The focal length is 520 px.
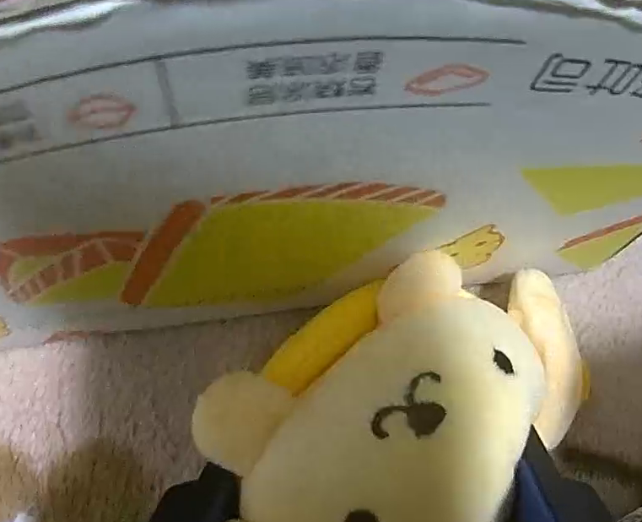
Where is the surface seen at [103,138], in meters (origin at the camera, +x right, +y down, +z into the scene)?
(-0.028, -0.016, 0.061)

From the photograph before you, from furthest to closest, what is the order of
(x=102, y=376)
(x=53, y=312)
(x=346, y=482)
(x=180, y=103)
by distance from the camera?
(x=102, y=376) → (x=53, y=312) → (x=346, y=482) → (x=180, y=103)

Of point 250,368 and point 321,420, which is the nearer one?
point 321,420

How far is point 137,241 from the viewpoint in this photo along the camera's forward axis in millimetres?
89

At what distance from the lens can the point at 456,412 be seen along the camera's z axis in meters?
0.09

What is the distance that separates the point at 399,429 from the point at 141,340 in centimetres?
8.1

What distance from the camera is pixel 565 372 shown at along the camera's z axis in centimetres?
11.9

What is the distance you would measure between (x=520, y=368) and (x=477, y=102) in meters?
0.06

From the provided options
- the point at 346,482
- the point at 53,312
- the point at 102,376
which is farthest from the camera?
the point at 102,376

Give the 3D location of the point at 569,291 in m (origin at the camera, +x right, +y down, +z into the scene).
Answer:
(0.079, 0.009, 0.153)

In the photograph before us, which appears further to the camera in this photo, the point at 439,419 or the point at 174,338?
the point at 174,338

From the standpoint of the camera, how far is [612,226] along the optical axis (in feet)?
0.40

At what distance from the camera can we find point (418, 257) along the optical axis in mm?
115

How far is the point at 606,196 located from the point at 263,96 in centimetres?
8.3

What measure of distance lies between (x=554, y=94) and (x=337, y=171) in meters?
0.04

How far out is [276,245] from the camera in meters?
0.10

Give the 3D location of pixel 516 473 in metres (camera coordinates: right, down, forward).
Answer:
(0.039, 0.042, 0.093)

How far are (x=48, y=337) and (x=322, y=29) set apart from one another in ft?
0.38

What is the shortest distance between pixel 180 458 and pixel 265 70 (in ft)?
0.34

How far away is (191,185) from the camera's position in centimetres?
7.6

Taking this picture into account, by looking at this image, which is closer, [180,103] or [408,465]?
[180,103]

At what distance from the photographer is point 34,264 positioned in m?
0.09

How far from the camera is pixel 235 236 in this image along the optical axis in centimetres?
9.4
